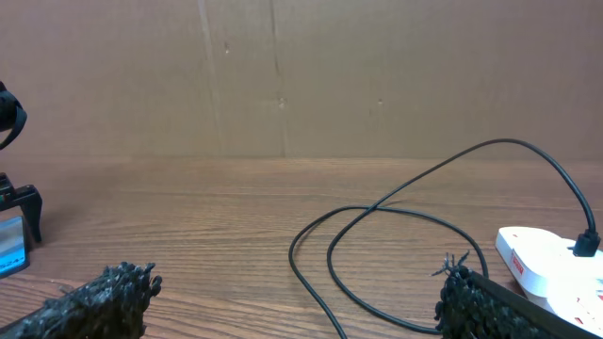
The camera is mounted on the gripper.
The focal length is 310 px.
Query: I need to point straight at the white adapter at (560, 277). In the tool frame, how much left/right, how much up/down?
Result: Right: 22.1 centimetres / down: 12.0 centimetres.
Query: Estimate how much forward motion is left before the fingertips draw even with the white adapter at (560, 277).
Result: 12.5 centimetres.
